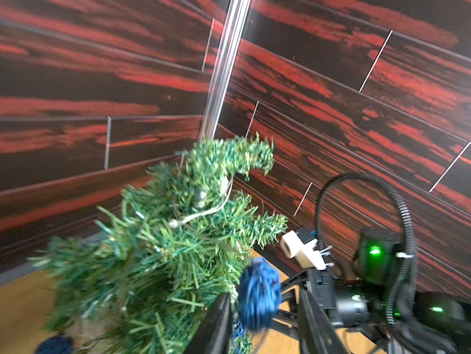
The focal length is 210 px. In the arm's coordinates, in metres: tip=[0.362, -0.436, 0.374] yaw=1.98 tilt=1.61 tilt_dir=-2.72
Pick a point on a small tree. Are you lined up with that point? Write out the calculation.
Small tree: at (196, 257)
Where the gripper would land if lowered vertically: (261, 302)
Offset right in the image ≈ -0.037 m
Offset up in the image ≈ 0.062 m
Image right, in the arm's axes = (cos(yaw), sin(yaw)) = (cos(1.98), sin(1.98)) = (-0.398, 0.917)
Image up, in the arm's axes = (-sin(yaw), cos(yaw)) = (-0.917, -0.398)
Move = offset right * image right + offset up * image up = -0.037 * (-0.398, 0.917) + 0.062 * (-0.917, -0.398) = (-0.042, -0.059) m
Target = tip + move = (0.362, -0.436) + (-0.042, -0.059) = (0.320, -0.495) m
Length of the move = sqrt((-0.042)^2 + (-0.059)^2) = 0.072 m
Lined up (within 0.02 m)? 0.072 >= 0.02, so no
